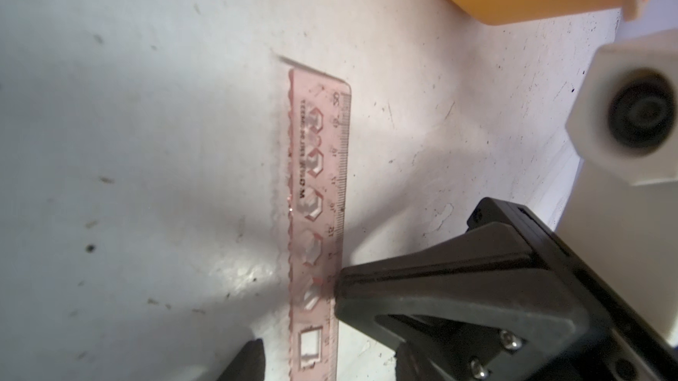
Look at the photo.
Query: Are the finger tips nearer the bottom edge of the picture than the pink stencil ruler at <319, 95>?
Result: Yes.
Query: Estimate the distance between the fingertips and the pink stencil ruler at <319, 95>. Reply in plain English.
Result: Distance from the fingertips to the pink stencil ruler at <319, 95>: 3.5 inches.
